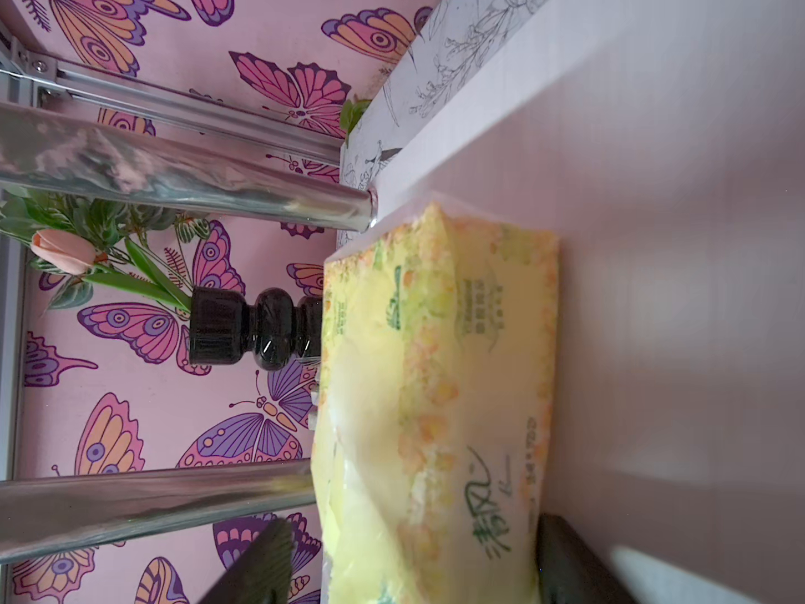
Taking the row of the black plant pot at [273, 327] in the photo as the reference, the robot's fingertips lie below it.
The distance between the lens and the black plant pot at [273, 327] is 18.7 in.
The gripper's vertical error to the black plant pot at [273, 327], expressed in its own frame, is 4.9 in down.
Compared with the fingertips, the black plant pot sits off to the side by 7.2 in to the left.
